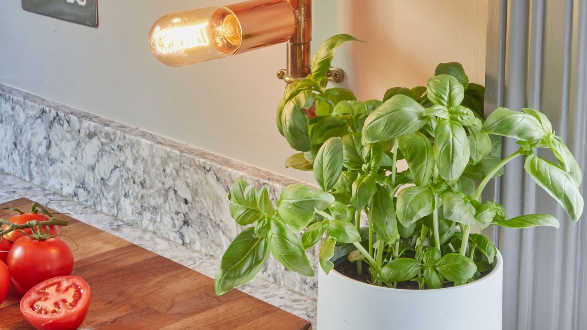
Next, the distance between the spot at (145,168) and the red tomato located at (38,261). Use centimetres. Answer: approx. 36.3 centimetres
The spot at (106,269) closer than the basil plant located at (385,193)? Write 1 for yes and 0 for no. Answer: 0
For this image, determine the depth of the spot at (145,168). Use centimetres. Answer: approx. 139.3 centimetres
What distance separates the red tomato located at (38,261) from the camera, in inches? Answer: approx. 41.2 inches
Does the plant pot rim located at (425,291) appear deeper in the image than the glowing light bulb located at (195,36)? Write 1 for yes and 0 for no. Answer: 0
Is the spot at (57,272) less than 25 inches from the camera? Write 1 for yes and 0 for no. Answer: 0
